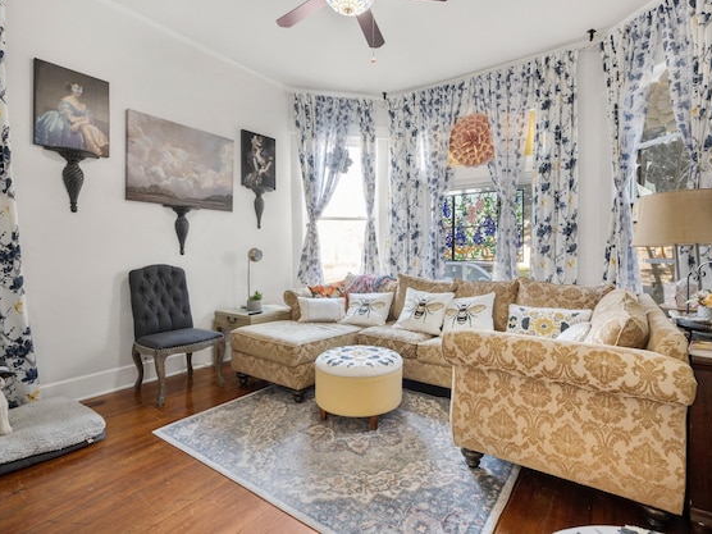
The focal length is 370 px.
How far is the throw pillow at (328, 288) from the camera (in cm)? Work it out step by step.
Edges: (308, 288), (344, 286)
Real size ≈ 36.4 cm
Apparent size = √((344 − 308)² + (288 − 286)²) = 36 px
Distance = focal length × real size ÷ apparent size = 370 × 36.4 ÷ 36 = 374.1 cm
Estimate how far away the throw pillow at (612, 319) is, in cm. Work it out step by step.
Edges: (584, 339), (648, 339)
Real size ≈ 28.8 cm
Apparent size = 648 − 584 = 64 px
Distance = focal length × real size ÷ apparent size = 370 × 28.8 ÷ 64 = 166.5 cm
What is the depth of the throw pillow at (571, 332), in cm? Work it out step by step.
Edges: (557, 337), (590, 330)
Real size ≈ 19.2 cm
Apparent size = √((590 − 557)² + (337 − 330)²) = 34 px
Distance = focal length × real size ÷ apparent size = 370 × 19.2 ÷ 34 = 208.9 cm
